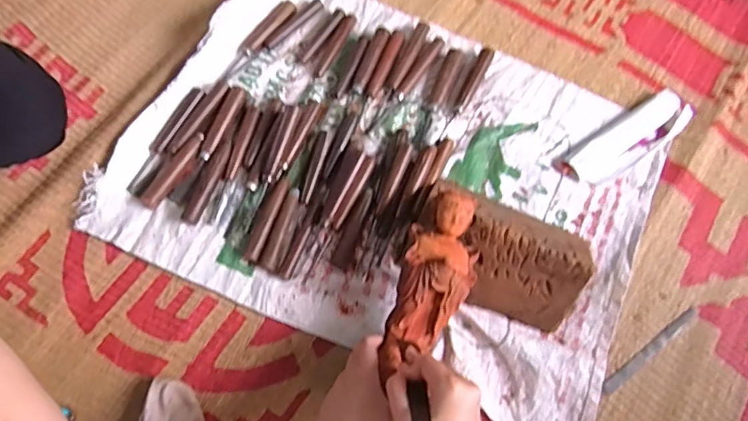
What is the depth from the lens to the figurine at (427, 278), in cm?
56.4
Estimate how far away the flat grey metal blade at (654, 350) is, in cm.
63.2
